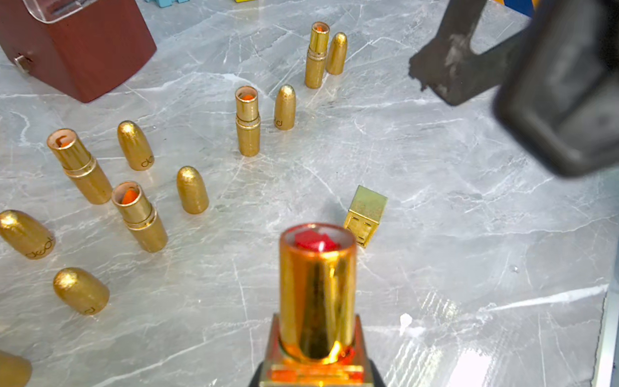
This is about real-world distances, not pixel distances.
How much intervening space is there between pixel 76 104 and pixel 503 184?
1.273 feet

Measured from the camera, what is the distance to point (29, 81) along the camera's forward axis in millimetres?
306

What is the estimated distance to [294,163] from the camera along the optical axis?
0.29 metres

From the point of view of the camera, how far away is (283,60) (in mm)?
360

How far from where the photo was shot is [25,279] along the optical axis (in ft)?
0.72

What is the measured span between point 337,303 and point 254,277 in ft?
0.58

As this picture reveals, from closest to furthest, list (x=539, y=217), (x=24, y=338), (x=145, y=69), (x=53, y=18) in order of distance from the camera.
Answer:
(x=24, y=338) → (x=53, y=18) → (x=539, y=217) → (x=145, y=69)

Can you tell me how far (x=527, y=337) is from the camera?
234 mm

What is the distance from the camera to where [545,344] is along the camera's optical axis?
0.23 m

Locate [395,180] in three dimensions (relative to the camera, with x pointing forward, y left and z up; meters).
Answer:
(0.292, -0.076, 0.011)

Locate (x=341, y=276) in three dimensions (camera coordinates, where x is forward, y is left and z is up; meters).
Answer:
(0.068, -0.006, -0.016)

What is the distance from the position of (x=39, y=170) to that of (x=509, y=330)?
364mm

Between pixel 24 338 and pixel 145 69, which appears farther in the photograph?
pixel 145 69

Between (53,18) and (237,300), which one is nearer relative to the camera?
(237,300)

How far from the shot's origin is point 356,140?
0.31 meters

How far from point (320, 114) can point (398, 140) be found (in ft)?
0.26

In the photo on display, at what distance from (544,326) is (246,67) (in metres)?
0.33

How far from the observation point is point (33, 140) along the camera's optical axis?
275 mm

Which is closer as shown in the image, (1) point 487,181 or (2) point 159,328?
(2) point 159,328

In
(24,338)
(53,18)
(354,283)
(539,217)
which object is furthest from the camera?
(539,217)

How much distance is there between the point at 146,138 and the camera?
0.29 metres

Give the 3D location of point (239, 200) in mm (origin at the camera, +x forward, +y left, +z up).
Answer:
(266, 55, -5)

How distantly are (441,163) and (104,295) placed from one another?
0.28 meters
